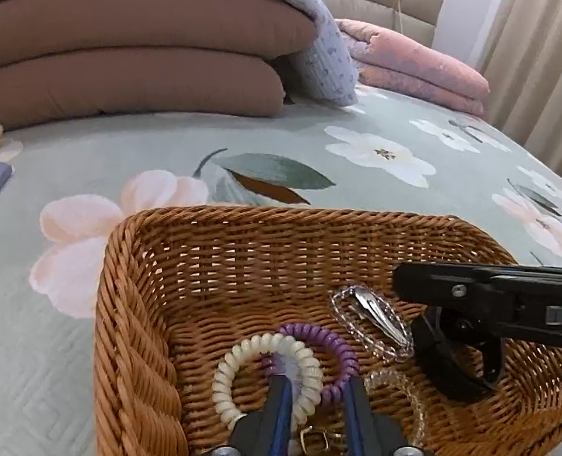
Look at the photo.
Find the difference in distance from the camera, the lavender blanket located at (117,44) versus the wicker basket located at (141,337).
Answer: 11.4 inches
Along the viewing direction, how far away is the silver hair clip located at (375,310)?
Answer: 8.6 inches
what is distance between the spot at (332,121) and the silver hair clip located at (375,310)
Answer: 19.3 inches
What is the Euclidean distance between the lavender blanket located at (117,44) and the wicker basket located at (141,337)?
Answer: 18.3 inches
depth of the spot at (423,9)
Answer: 60.9 inches
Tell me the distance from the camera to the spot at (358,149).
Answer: 21.2 inches
